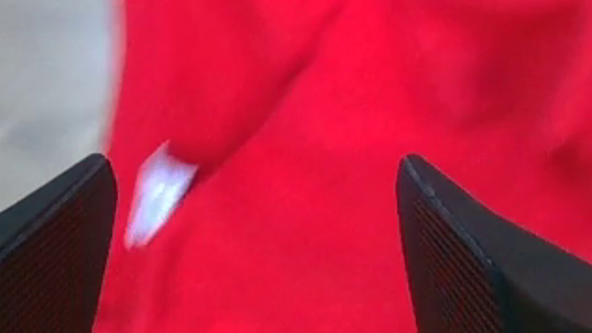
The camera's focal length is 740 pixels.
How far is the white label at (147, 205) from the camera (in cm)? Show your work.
Real span ≈ 3.6 cm
Opposite edges: (126, 240), (175, 160)
Span in pixels = √((175 − 126)² + (240 − 160)²) = 94 px
Distance from the camera = focal length × real span / span in pixels = 740 × 3.6 / 94 = 28.3 cm
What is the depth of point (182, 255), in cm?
27.7
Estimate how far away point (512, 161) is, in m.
0.262
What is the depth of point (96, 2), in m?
0.282
